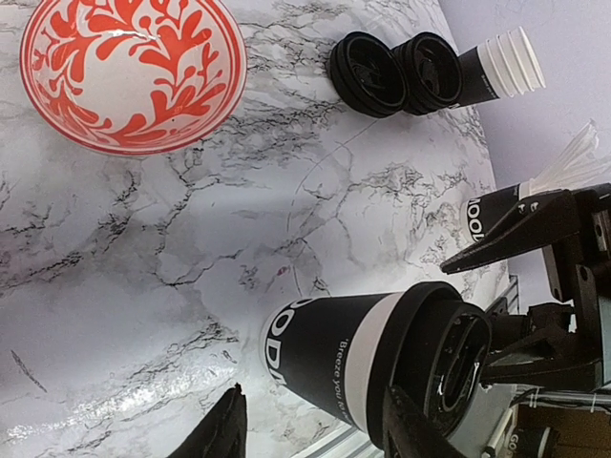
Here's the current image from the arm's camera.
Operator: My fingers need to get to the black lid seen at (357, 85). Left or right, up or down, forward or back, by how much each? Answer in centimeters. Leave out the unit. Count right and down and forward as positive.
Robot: 3.8, -9.8, 22.4
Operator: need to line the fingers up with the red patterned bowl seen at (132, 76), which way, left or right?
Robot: left
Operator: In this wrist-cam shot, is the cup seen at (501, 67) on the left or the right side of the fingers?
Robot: right
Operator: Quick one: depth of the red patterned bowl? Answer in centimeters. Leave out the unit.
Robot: 15.3
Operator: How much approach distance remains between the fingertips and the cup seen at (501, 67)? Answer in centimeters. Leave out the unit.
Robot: 31.7
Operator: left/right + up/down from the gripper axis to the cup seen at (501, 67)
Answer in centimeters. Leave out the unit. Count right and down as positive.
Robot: 23.7, -14.7
